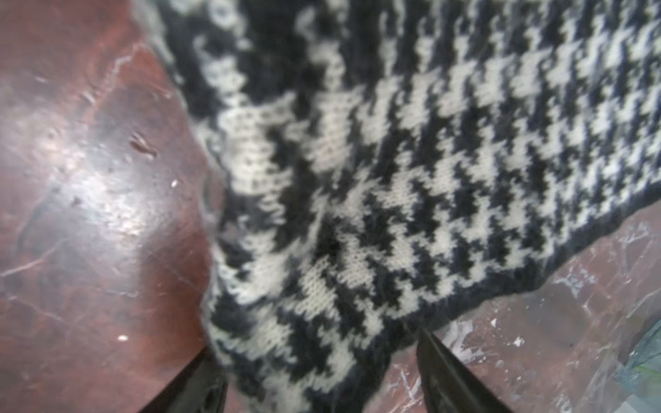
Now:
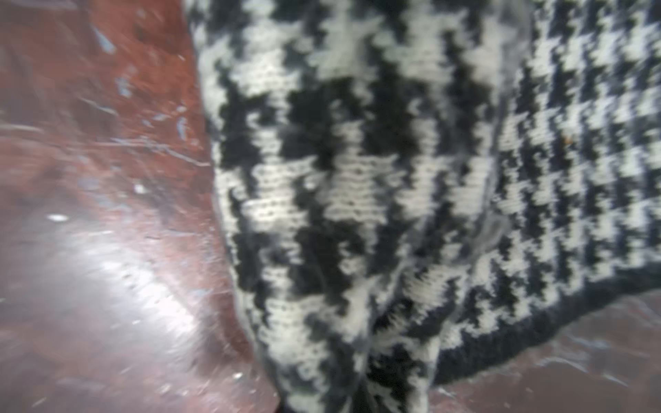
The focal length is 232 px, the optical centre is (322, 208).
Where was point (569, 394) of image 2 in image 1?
[559, 311]
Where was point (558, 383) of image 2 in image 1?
[557, 299]
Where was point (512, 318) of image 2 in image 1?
[593, 216]
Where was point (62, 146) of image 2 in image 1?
out of view
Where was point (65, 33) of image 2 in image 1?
out of view
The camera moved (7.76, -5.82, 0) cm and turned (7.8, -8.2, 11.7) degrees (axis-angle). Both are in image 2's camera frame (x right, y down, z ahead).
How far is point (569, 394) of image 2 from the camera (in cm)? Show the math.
Match in image 1: (559, 311)
Lens distortion: small, but non-square pixels can throw off triangulation
Estimated depth ≈ 16.0 cm
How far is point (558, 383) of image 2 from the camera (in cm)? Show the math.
Match in image 1: (557, 299)
Lens distortion: small, but non-square pixels can throw off triangulation
Estimated depth ≈ 15.5 cm
